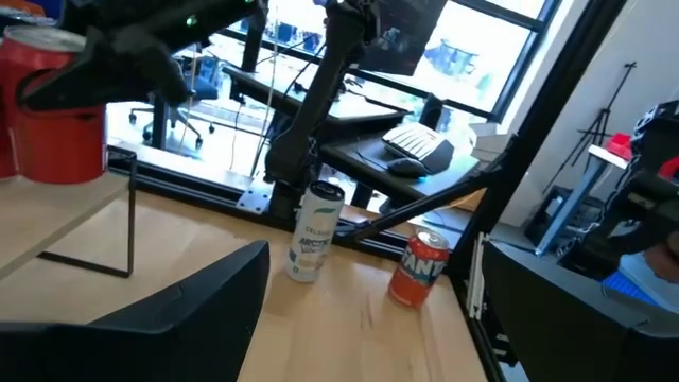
the red can at column 425, row 255 broader than 90 mm

No.

What depth does the camera see the red can at column 425, row 255 at?

Close to 518 mm.

What's your best estimate of how long the red can at column 425, row 255 is?

Estimated 126 mm.

